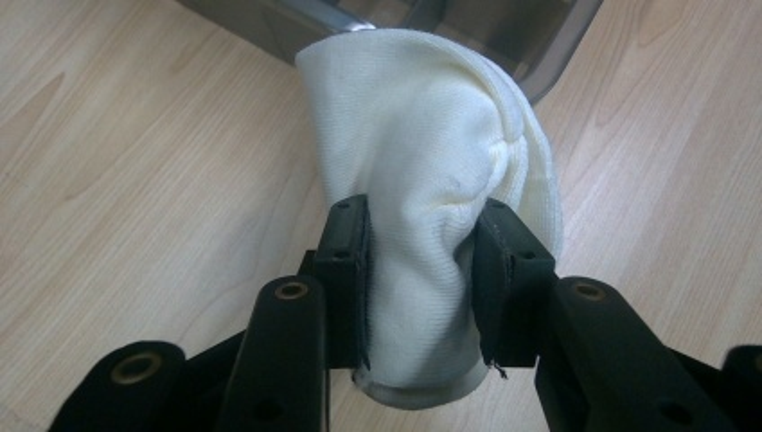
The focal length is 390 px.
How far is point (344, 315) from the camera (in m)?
0.079
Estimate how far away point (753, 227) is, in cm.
20.8
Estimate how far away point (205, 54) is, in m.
0.228
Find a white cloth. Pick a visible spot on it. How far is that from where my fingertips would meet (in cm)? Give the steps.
Where the fingertips would meet: pixel (414, 242), depth ≈ 11.4 cm
White cloth: pixel (432, 141), depth ≈ 9.0 cm
Forward = object depth - fingertip depth = 9.0 - 11.4 = -2.4 cm
Right of the fingertips ≈ 0.2 cm
Down from the fingertips ≈ -2.5 cm
Distance = sqrt(forward^2 + right^2 + down^2) = sqrt((-2.4)^2 + 0.2^2 + (-2.5)^2) = 3.5 cm
